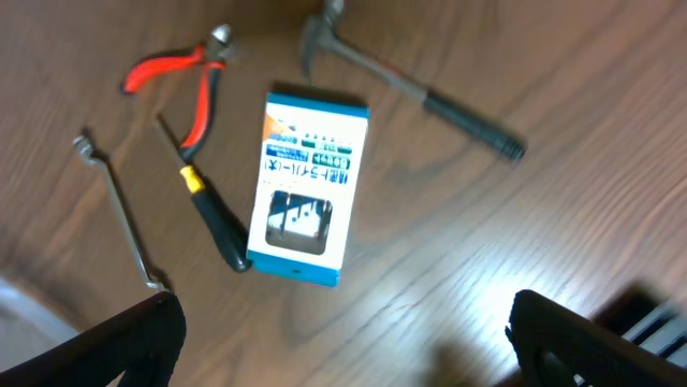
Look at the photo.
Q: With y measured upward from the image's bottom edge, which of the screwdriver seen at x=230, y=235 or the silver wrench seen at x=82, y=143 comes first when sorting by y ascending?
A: the screwdriver
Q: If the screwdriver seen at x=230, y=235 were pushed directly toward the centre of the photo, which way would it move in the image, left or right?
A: right
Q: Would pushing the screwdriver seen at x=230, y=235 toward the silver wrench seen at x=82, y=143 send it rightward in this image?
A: no
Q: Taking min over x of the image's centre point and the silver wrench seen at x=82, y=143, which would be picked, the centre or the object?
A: the object
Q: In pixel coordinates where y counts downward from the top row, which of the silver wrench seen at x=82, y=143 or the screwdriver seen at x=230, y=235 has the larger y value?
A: the screwdriver
